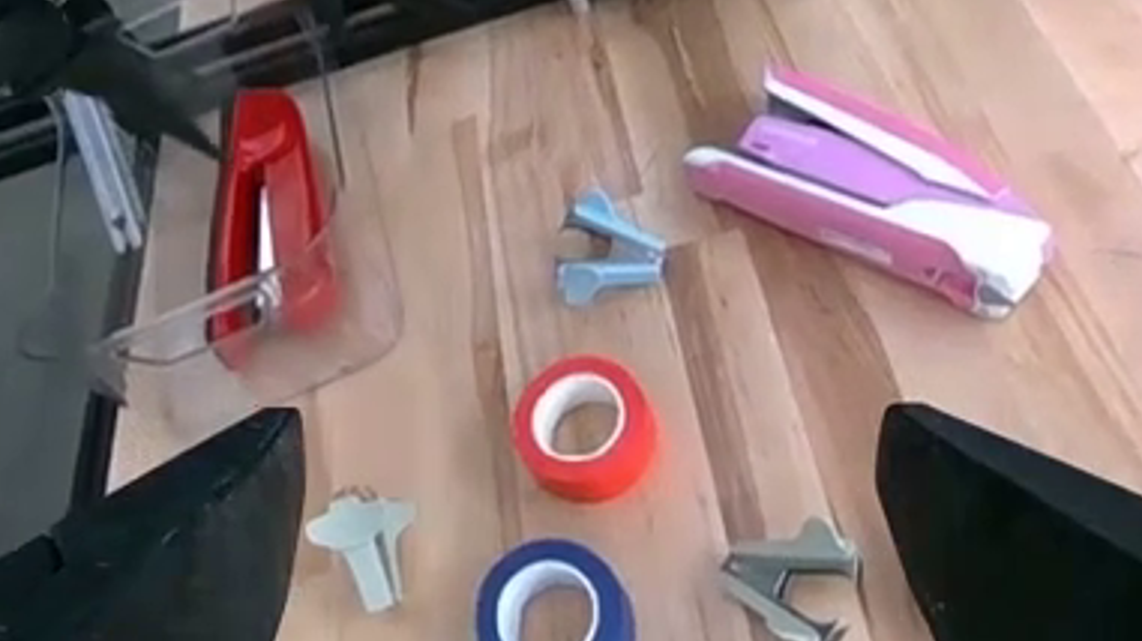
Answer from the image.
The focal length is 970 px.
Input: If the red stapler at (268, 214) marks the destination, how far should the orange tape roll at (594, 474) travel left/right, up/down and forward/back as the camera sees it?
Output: left 17.7 centimetres, then up 12.2 centimetres, then forward 13.7 centimetres
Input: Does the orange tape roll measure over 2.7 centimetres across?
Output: yes
